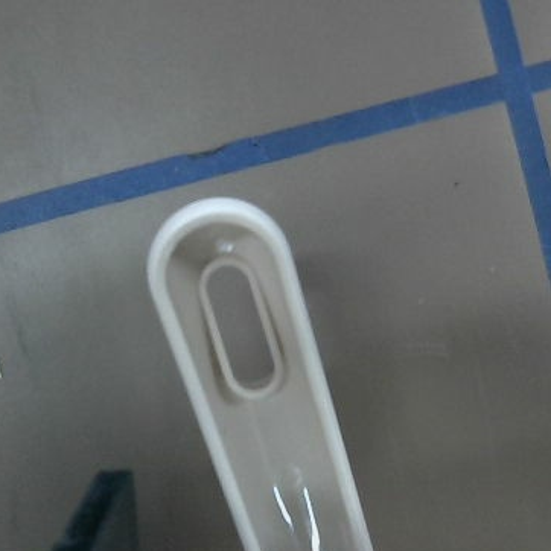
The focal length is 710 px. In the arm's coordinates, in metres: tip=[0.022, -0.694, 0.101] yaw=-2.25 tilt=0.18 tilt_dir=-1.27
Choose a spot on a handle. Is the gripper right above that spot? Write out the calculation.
Handle: pixel (259, 394)
Going straight down, the gripper lands at: (309, 398)
Gap right in the picture: about -0.018 m
Gap up in the picture: about 0.001 m
Picture right, in the arm's axes = (cos(yaw), sin(yaw)) = (cos(-2.25), sin(-2.25)) = (-0.628, -0.778)
Picture up, in the arm's axes = (-sin(yaw), cos(yaw)) = (0.778, -0.628)
Move = gap right * picture right + gap up * picture up = -0.018 * (-0.628, -0.778) + 0.001 * (0.778, -0.628) = (0.012, 0.013) m
New position = tip + move = (0.022, -0.694) + (0.012, 0.013) = (0.034, -0.681) m
Length of the move = sqrt(0.012^2 + 0.013^2) = 0.018 m
Lined up (within 0.02 m)? 0.018 < 0.02, so yes
